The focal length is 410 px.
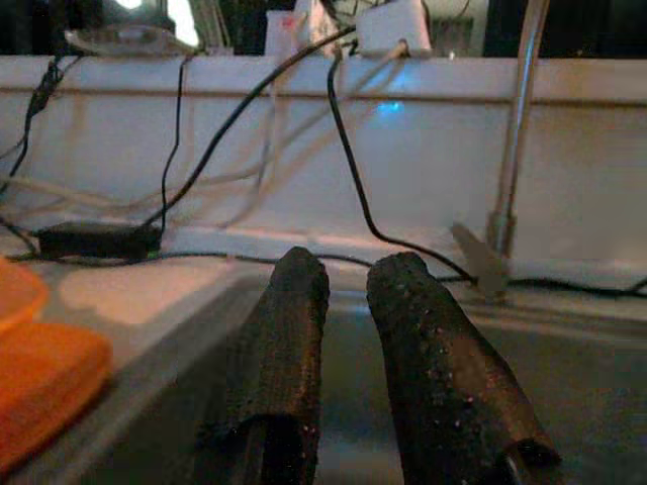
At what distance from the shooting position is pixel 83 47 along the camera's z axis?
17.92 inches

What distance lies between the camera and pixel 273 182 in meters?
0.48

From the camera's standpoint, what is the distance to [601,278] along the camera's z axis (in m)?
0.43

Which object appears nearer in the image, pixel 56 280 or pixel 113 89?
pixel 56 280

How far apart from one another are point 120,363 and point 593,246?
0.47 metres

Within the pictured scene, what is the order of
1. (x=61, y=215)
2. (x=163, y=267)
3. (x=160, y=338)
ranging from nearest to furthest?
(x=160, y=338), (x=163, y=267), (x=61, y=215)

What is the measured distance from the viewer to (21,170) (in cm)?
55.4

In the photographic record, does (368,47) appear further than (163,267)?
No

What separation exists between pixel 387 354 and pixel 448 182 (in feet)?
1.25

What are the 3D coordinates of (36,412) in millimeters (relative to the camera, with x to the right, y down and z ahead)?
(-139, 86, 194)

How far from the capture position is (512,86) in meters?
0.39

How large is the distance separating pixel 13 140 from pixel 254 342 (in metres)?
0.65

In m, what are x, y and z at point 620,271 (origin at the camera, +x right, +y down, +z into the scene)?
(0.321, 0.038, 0.430)

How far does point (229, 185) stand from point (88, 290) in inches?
7.50

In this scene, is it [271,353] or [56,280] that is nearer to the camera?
[271,353]

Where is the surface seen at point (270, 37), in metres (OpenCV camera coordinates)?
(-0.066, -0.246, 0.498)

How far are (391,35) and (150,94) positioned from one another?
0.29 metres

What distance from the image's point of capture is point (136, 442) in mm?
227

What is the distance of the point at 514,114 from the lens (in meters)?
0.37

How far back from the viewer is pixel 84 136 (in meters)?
0.52

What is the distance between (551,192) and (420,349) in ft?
1.41

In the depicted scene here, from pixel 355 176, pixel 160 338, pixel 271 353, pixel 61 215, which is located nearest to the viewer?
pixel 271 353

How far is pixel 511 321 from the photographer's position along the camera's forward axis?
378 millimetres
